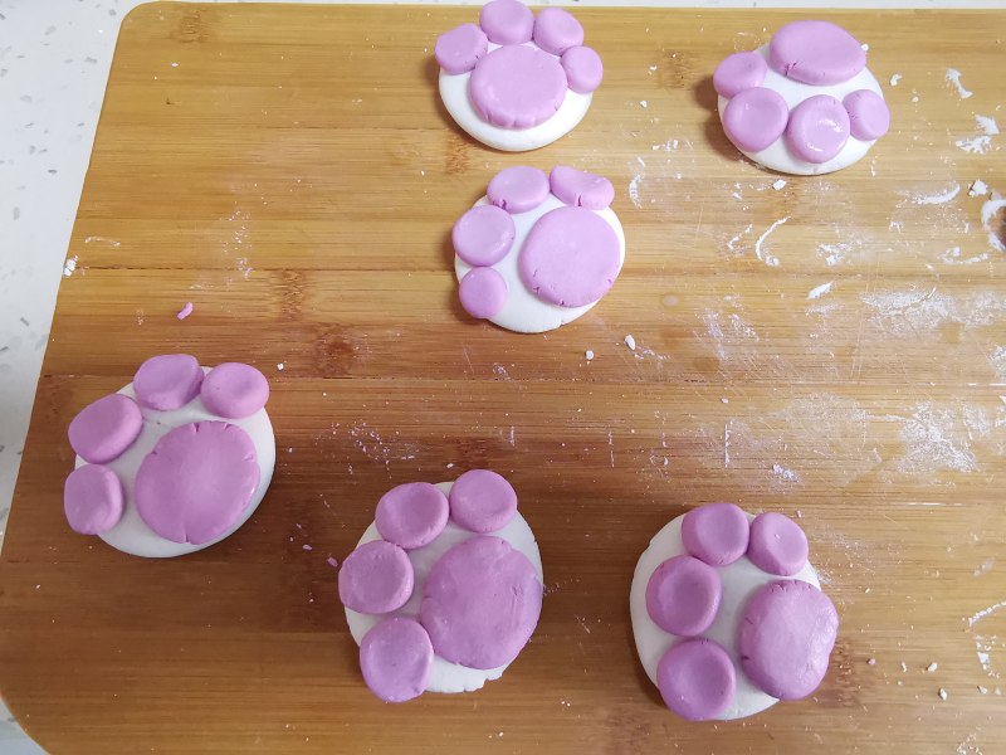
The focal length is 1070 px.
- width of the purple clay piece seen at x=480, y=603: 2.9 centimeters.
- width of the white dough circle seen at x=420, y=570: 5.1 centimeters.
- the purple cat paw shape seen at x=442, y=588 z distance from camera: 26.6 centimeters.
